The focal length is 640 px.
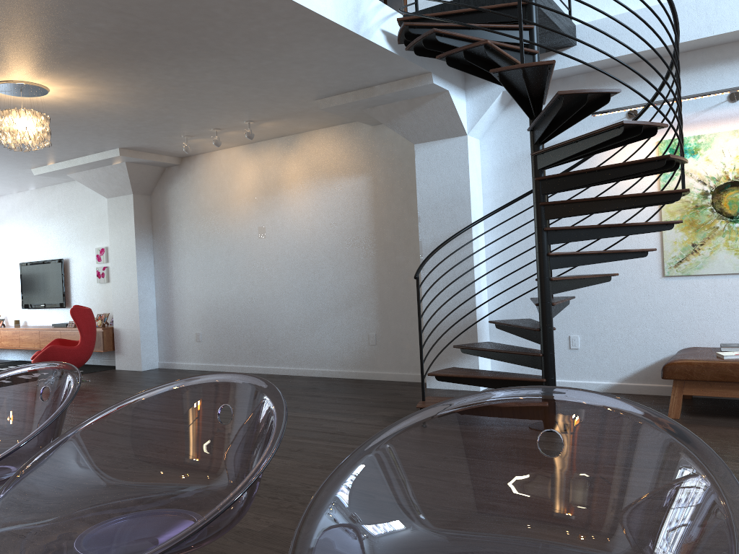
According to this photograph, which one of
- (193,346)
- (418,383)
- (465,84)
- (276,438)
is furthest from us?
(193,346)

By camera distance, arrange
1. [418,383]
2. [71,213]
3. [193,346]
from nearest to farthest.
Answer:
[418,383] → [193,346] → [71,213]

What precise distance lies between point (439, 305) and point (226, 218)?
137 inches

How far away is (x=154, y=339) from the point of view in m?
9.37

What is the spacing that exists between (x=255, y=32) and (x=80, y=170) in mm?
5564

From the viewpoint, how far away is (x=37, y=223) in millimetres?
11049

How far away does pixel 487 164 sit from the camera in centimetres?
655

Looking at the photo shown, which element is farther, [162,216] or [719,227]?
[162,216]

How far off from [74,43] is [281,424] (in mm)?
4547

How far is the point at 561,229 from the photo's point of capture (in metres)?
4.70

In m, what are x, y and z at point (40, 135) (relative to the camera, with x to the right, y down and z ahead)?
(-2.83, -1.22, 5.51)

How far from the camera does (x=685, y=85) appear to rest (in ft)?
18.2

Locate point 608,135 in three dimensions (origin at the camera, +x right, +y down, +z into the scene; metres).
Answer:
(1.49, -0.88, 4.00)

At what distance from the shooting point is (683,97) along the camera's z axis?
17.4ft

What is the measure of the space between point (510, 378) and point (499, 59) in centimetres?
231

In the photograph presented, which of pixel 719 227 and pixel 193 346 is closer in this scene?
pixel 719 227

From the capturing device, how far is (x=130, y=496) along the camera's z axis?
1215 mm

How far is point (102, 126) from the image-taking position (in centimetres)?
705

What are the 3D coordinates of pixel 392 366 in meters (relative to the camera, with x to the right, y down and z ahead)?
(0.27, 1.01, 7.23)

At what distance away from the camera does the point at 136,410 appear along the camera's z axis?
1291 mm

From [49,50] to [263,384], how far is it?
458 cm

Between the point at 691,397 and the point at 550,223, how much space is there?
199 centimetres

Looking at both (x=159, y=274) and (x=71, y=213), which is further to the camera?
(x=71, y=213)
